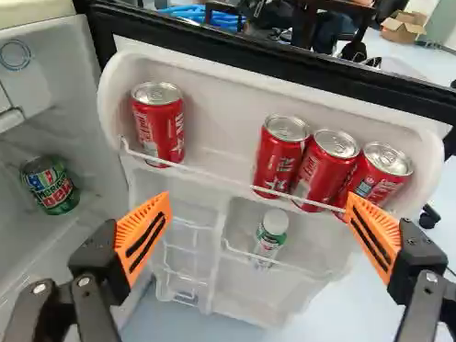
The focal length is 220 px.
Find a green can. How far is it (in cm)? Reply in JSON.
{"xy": [44, 176], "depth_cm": 38.2}
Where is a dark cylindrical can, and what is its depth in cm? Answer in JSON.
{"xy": [156, 102], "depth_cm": 24.8}
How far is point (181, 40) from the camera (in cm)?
24.8
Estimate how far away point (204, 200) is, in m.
0.371
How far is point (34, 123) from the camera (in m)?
0.380
